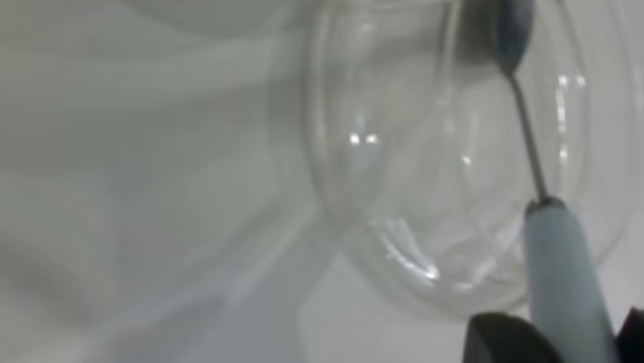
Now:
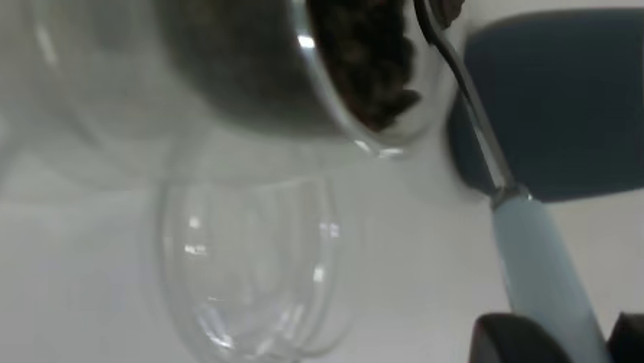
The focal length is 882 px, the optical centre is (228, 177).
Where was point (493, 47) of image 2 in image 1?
out of view
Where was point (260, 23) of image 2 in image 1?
out of view
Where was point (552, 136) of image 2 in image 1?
out of view
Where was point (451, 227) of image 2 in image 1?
out of view
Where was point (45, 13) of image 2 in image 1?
out of view
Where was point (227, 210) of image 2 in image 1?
[412, 72]
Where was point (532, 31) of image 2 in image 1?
out of view
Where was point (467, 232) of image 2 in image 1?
out of view
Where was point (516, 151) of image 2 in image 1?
out of view
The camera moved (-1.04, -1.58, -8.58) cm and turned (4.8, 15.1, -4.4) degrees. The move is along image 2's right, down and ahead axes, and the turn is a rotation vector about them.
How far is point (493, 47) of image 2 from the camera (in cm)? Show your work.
Match in image 1: out of view, so can't triangulate
Depth by eye ≈ 40.4 cm
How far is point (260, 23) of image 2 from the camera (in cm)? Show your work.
Match in image 1: out of view, so can't triangulate
Depth by eye ≈ 17.8 cm
